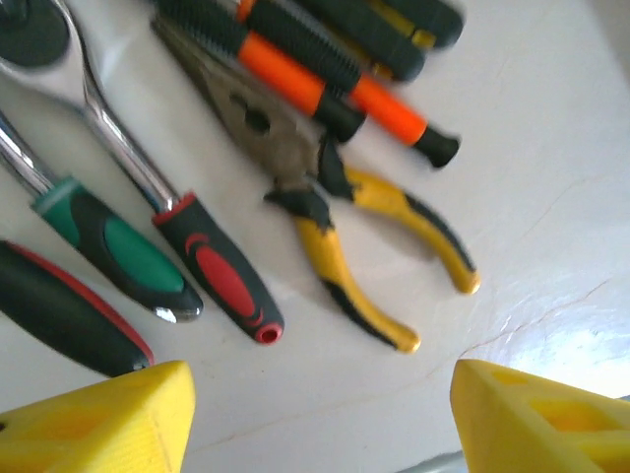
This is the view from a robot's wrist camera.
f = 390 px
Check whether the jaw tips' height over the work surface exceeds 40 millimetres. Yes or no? Yes.
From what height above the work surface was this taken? It's 150 millimetres up.
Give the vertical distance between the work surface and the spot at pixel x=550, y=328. Its height is 0 millimetres.
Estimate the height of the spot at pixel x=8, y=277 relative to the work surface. Its height is 15 millimetres.
